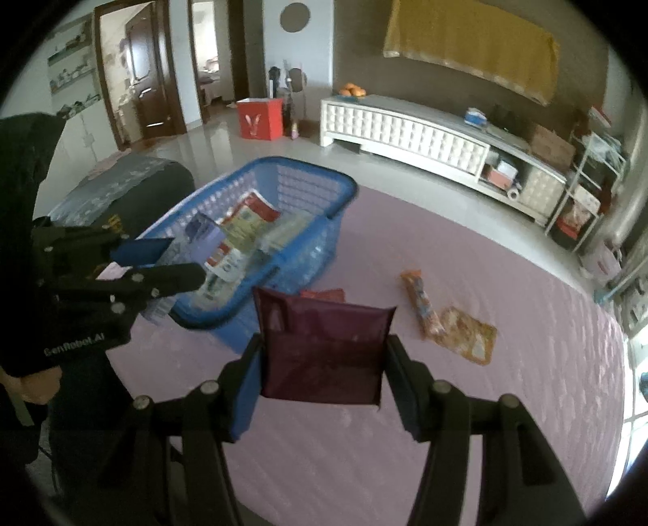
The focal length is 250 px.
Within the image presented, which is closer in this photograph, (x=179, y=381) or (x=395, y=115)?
(x=179, y=381)

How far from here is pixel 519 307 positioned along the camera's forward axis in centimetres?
33.0

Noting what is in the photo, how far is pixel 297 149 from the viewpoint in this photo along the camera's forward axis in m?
1.619

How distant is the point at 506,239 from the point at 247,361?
4.765 ft

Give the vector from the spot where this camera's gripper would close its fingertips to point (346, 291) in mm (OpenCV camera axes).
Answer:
(30, -12, 226)

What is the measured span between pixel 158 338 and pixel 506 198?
174.5 centimetres

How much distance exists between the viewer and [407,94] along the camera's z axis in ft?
4.366

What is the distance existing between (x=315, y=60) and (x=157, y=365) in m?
2.085

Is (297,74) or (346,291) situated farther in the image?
(297,74)

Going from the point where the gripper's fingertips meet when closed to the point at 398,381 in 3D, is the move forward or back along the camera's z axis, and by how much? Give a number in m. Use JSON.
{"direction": "back", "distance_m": 0.040}

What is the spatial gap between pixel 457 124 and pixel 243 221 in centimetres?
142.5

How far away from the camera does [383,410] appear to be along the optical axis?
24.9 centimetres

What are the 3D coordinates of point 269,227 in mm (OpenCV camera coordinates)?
(-79, -66, 343)

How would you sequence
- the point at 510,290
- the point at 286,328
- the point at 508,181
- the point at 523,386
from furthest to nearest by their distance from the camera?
the point at 508,181 > the point at 510,290 > the point at 523,386 > the point at 286,328

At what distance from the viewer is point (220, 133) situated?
1.945 m

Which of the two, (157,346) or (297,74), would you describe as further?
(297,74)

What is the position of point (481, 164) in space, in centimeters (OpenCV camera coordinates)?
(94.4, -65.9, 117.4)

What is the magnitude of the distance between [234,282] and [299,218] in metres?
0.133

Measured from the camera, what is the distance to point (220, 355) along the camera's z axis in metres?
0.286

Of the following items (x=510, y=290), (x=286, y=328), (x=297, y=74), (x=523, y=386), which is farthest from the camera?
(x=297, y=74)

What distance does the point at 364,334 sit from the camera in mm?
110

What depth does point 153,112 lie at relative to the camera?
6.010 ft

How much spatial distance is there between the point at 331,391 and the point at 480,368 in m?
0.279

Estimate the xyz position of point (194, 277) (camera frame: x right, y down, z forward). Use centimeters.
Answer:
(-8.3, 0.2, 14.3)

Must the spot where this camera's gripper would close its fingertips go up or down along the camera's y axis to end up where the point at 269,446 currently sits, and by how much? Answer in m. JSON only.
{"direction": "down", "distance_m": 0.154}

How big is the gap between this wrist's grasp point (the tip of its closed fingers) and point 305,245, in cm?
13.4

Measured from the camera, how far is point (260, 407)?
0.818ft
